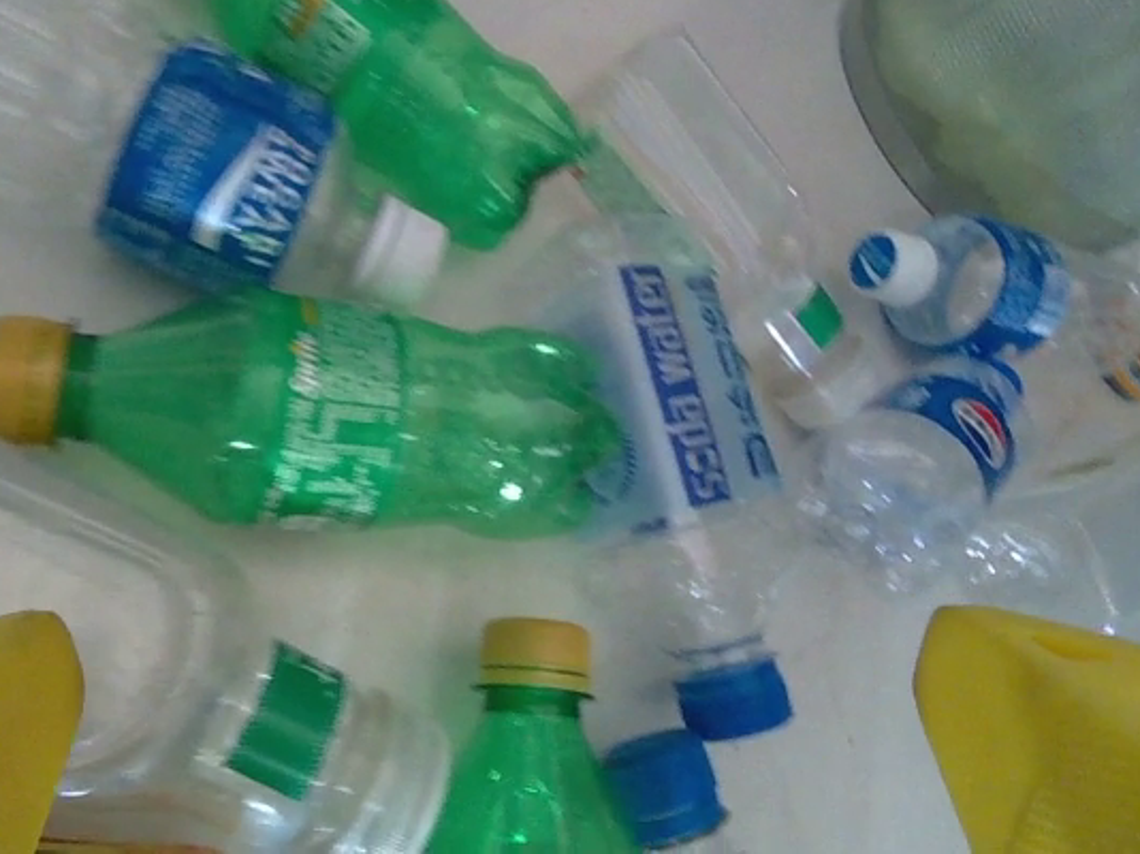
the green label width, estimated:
2 cm
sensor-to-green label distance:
18 cm
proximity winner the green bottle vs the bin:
The green bottle
